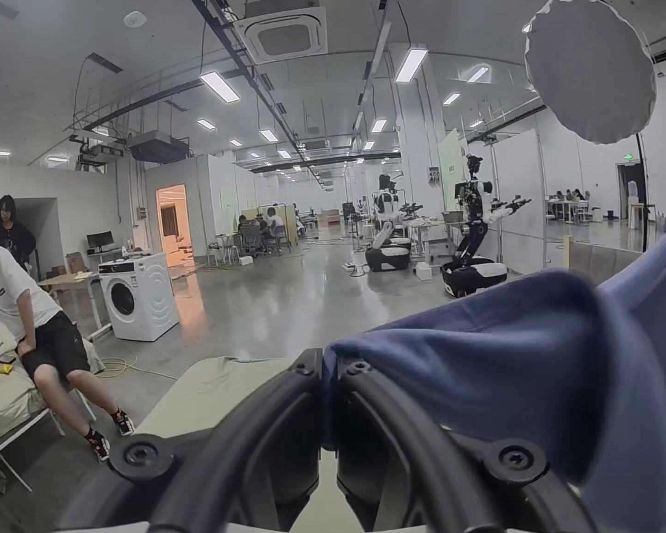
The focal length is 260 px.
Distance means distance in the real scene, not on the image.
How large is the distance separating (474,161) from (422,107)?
4.185 meters

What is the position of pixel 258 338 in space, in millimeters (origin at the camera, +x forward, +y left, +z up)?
(2392, 700, -695)

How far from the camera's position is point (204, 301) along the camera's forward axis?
3594mm

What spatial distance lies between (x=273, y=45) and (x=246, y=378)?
3.556m

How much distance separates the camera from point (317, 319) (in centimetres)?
274.7

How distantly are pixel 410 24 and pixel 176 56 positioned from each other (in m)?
5.476

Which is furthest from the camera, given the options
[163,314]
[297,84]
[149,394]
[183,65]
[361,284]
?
[297,84]

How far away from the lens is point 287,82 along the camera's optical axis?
645.4cm

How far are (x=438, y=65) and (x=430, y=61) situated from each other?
12.52 inches

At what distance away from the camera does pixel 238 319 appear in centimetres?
287.4

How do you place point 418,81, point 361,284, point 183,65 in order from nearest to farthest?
point 361,284 → point 183,65 → point 418,81

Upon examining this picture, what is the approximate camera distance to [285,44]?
96.85 inches

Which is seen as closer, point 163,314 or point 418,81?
point 163,314

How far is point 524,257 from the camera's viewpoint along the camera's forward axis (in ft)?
9.090

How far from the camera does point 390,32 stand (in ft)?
14.574

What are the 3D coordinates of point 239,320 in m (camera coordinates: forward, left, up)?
(2.843, 1.058, -0.634)

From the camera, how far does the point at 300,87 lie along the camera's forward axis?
6.705 m

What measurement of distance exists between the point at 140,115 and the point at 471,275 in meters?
8.945

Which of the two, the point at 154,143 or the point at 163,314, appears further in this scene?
the point at 154,143

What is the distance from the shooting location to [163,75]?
446.0 cm

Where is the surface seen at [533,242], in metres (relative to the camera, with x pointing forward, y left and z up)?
(2.552, -2.394, 0.221)

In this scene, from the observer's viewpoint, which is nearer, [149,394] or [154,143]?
[149,394]

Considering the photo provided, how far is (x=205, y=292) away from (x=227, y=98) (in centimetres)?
358.5
